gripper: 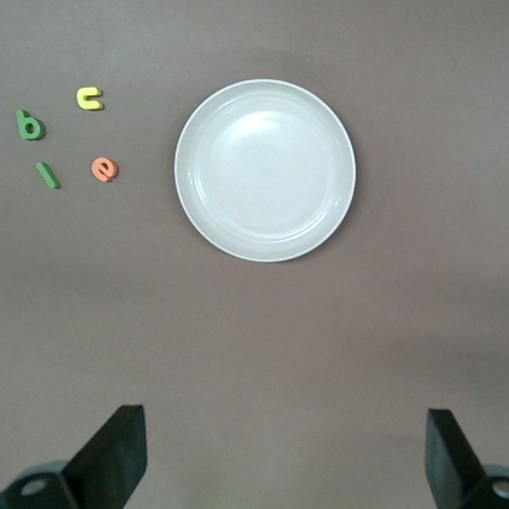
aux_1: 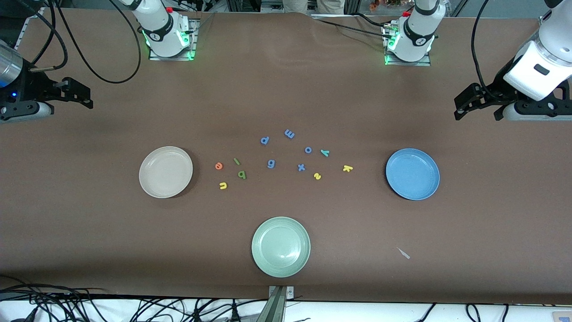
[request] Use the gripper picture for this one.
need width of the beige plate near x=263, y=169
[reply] 200 mm
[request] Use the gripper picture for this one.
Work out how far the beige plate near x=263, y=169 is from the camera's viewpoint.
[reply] 543 mm
